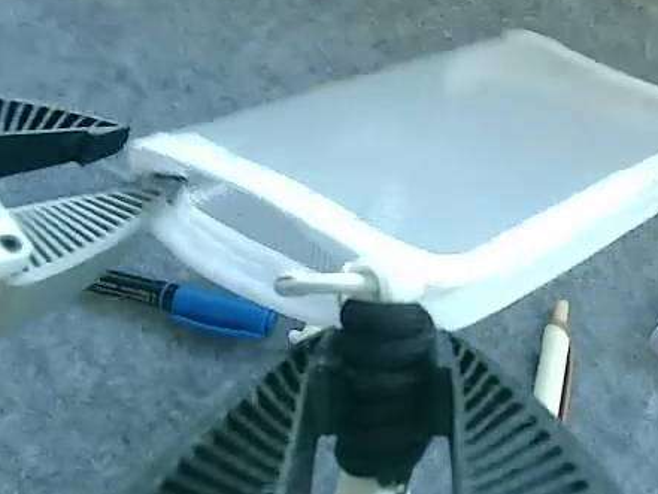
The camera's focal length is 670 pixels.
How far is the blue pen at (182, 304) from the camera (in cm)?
25.4
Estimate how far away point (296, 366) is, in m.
0.114
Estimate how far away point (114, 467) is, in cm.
23.9
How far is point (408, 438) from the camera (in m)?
0.120
